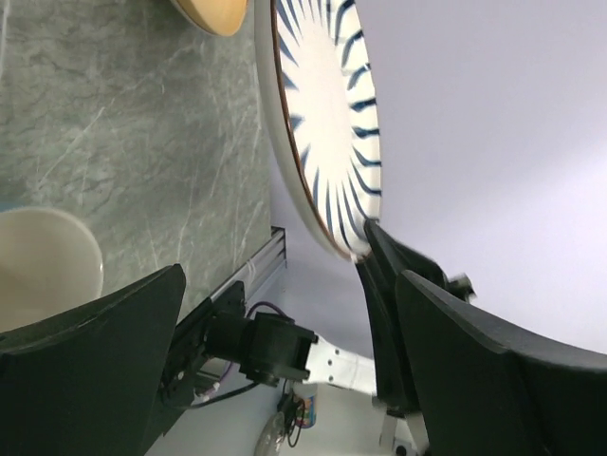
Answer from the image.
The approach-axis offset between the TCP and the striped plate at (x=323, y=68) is 0.147 metres.
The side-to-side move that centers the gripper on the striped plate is 0.018 metres to the right.
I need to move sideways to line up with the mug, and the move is 0.143 metres to the left.
